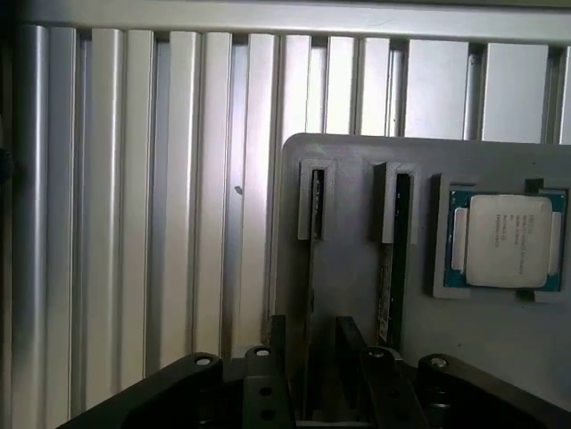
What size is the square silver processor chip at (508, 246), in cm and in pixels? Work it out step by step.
Actual size ≈ 4.2 cm
Opposite edges: (506, 286), (511, 195)
Size in the image = √((511 − 506)² + (286 − 195)²) = 91 px
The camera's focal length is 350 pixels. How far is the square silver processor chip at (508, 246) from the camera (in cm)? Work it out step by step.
Depth = focal length × actual size ÷ size in the image = 350 × 4.2 ÷ 91 = 16.2 cm
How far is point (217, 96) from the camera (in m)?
0.180
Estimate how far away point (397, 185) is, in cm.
15.2
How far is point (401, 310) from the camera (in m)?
0.148
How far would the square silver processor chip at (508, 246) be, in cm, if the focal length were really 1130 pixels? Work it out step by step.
Depth = focal length × actual size ÷ size in the image = 1130 × 4.2 ÷ 91 = 52.2 cm
